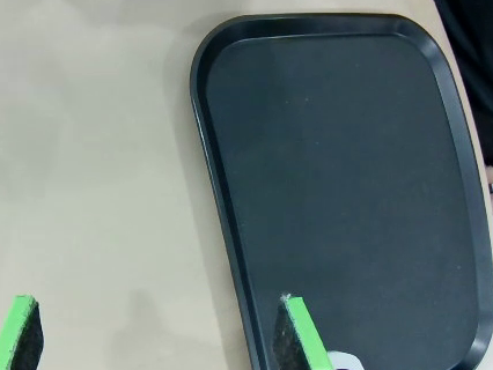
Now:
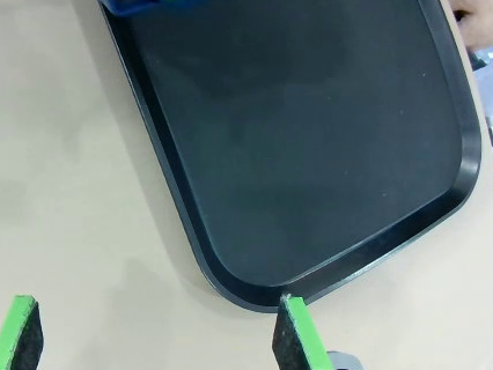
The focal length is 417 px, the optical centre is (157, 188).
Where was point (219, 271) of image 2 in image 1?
out of view
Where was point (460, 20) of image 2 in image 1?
out of view
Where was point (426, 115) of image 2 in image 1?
[454, 301]
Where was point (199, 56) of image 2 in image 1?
[286, 259]
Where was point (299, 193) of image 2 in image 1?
out of view
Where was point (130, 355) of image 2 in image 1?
out of view
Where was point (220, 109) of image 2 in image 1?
hidden
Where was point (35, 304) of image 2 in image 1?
on the gripper
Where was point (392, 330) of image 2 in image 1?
out of view
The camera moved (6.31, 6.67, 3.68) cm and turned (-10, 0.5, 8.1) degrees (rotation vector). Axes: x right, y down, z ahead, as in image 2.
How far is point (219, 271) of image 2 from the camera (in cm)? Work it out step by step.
Same point in image 1: out of view, so can't triangulate
Depth ≈ 24.0 cm
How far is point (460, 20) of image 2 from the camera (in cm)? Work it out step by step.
Same point in image 1: out of view, so can't triangulate
Depth ≈ 34.3 cm
